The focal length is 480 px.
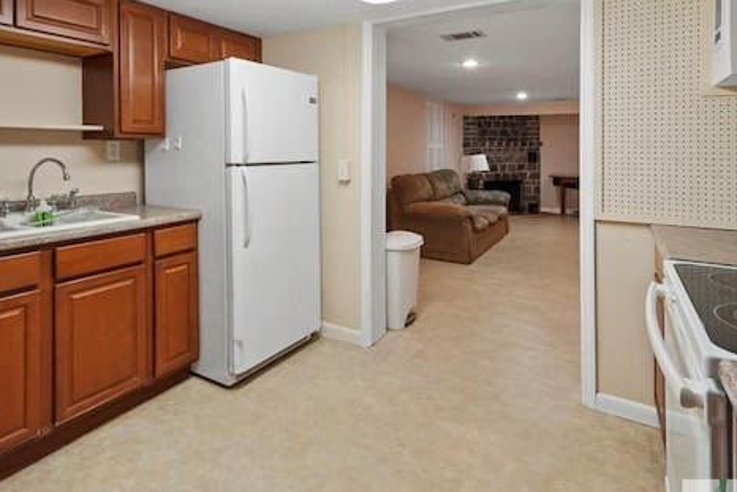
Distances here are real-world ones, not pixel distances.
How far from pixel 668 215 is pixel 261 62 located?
8.63 ft

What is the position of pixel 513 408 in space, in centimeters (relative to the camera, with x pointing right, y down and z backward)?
(69, 78, -244)

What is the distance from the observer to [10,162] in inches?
86.2

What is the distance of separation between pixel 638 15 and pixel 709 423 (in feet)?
6.49

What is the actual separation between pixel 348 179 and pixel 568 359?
173 centimetres

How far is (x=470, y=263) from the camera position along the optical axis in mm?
5551

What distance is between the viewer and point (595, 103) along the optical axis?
2.32 m

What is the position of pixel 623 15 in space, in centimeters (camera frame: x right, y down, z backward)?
(118, -107, -222)

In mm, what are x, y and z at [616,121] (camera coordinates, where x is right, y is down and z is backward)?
(1158, -594, -2291)

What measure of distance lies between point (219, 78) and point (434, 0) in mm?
1245

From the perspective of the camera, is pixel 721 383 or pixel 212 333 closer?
pixel 721 383

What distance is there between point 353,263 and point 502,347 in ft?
3.59

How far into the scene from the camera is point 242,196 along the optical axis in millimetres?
2453

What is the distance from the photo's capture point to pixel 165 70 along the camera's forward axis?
259 cm

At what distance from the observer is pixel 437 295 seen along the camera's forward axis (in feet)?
14.3

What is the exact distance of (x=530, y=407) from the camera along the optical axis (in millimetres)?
2458

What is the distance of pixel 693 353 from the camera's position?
1.01 m

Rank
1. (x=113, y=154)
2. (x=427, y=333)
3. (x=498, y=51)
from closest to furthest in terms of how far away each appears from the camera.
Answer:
(x=113, y=154), (x=427, y=333), (x=498, y=51)

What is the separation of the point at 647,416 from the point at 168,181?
2.71 m

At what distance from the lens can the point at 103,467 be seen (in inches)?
74.8

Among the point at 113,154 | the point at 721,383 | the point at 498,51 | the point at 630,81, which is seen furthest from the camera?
the point at 498,51

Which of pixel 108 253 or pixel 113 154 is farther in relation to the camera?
pixel 113 154
